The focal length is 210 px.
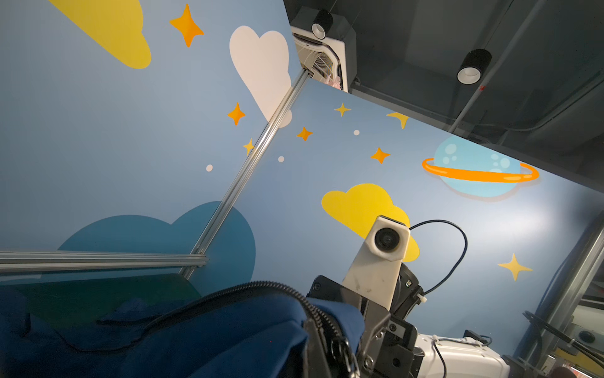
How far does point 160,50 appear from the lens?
455 mm

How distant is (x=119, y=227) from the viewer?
0.56 metres

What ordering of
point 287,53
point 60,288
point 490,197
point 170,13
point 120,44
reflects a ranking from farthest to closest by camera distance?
point 287,53 > point 490,197 > point 60,288 > point 170,13 > point 120,44

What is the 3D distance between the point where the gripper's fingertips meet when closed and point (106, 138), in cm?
57.5

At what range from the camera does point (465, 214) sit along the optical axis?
0.65 m

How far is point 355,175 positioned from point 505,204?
0.44 meters

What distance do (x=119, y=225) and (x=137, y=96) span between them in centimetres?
31.2

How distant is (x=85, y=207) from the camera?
479 millimetres

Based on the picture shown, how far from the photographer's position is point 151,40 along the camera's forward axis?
435 mm

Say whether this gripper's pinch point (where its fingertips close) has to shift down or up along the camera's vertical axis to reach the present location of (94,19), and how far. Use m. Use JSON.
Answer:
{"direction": "up", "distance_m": 0.353}

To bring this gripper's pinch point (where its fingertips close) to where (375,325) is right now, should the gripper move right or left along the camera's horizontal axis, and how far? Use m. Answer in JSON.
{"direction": "right", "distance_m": 0.059}

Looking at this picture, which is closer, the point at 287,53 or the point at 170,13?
the point at 170,13

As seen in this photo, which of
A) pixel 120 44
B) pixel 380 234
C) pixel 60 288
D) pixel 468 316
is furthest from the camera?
pixel 468 316

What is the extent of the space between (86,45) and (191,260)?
1.976 feet

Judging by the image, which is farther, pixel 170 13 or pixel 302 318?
pixel 170 13

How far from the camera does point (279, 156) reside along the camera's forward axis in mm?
835

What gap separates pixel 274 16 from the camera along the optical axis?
0.64m

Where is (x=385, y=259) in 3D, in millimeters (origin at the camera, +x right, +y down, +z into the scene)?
(83, 46, 200)

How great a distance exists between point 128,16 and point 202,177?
389 millimetres

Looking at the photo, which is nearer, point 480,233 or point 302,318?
point 302,318

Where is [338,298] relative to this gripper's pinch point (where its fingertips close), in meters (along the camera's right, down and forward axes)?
(0.037, 0.024, 0.094)

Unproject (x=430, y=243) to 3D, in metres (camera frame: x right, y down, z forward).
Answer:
(0.410, 0.104, 0.655)

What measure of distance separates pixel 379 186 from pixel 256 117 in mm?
493

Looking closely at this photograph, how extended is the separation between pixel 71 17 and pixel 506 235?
1.07 m

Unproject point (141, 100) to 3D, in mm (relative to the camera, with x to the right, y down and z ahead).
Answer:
(-348, -223, 469)

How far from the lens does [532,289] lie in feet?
1.89

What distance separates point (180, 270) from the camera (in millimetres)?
804
